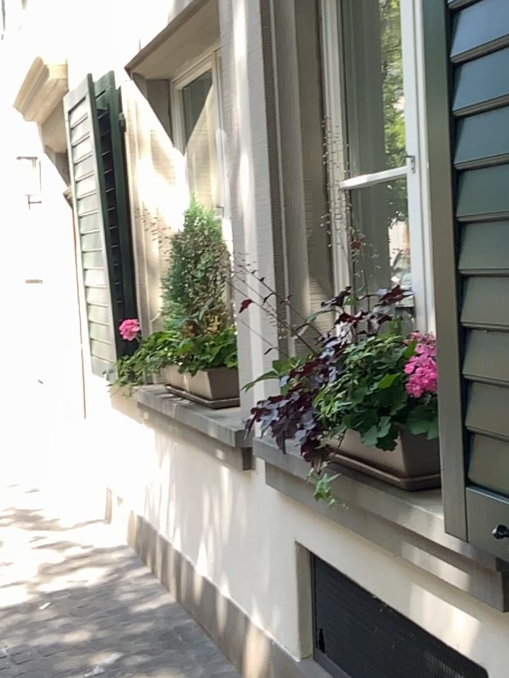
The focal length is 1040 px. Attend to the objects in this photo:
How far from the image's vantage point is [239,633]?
12.4ft

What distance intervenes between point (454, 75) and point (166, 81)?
10.2 feet

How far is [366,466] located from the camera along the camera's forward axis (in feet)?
7.59

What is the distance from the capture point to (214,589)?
4.00m

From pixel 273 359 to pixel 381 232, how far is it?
20.1 inches

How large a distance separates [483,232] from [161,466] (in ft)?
11.0

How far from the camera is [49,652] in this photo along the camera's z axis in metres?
4.13

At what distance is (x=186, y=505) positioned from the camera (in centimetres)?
438

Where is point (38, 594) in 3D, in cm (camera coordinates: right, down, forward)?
(-98, 116, 491)

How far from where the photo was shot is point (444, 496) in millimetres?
1996

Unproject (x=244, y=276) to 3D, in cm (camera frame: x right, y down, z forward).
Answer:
(-3, -20, 335)

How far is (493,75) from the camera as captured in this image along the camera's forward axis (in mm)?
1706

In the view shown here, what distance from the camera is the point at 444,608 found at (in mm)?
2242

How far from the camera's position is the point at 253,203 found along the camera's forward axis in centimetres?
324

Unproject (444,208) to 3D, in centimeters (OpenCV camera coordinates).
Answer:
(34, -24, 186)
